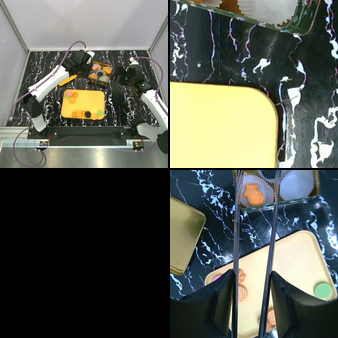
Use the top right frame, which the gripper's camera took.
Q1. Find the distance between the point at 281,99 and the point at 215,43. (in mm) Digits only.
A1. 101

Q2. Find the distance between the point at 296,62 and the point at 283,139. (in mm) Digits only.
A2. 82

Q3. Find the distance between the point at 228,160 and the point at 281,102. (in mm) Digits only.
A3. 91

Q4. What depth would a depth sensor at the camera report for the point at 281,99 (mm)? Digits only.
A4. 348

Q5. the depth at the point at 215,43 (mm)? Digits only.
A5. 381

